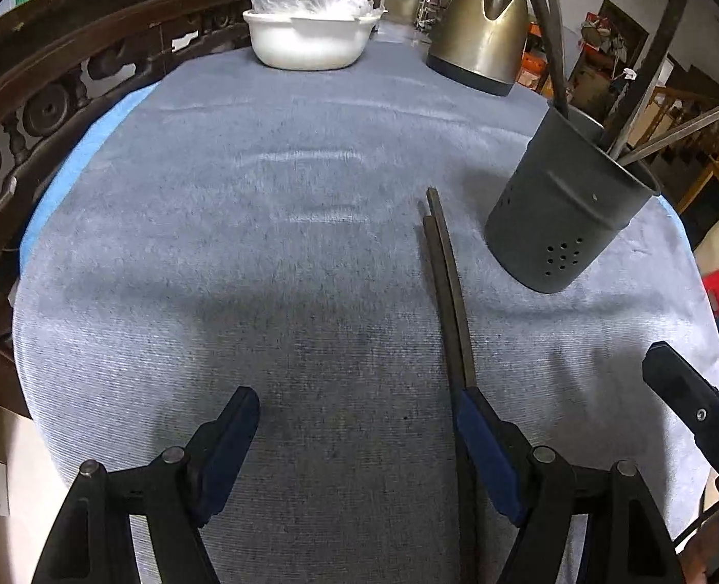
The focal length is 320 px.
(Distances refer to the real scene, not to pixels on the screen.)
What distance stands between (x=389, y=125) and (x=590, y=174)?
0.649ft

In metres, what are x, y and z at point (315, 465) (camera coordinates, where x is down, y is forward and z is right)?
(0.069, 0.111, -0.018)

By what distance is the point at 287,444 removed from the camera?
11.4 centimetres

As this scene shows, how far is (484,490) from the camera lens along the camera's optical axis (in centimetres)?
11.2

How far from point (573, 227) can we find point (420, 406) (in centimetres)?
12.0

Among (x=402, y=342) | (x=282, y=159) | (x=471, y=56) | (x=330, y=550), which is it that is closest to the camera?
(x=330, y=550)

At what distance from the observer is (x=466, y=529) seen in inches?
4.00

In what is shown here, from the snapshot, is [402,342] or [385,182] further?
[385,182]

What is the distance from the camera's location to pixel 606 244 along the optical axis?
0.456 ft

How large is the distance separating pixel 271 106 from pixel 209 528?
0.323 m

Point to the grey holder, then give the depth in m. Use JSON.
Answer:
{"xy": [567, 213], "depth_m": 0.132}

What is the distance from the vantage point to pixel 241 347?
133 mm

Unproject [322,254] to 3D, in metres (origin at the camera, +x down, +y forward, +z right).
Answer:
(-0.020, 0.167, -0.020)

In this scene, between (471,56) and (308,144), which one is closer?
(308,144)

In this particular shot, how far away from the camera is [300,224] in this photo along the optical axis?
17.7 centimetres

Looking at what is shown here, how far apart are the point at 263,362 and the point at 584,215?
170 millimetres

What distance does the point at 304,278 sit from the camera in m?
0.157

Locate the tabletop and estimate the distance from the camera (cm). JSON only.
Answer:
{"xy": [254, 244], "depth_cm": 16.5}

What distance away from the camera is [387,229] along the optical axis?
0.607 feet
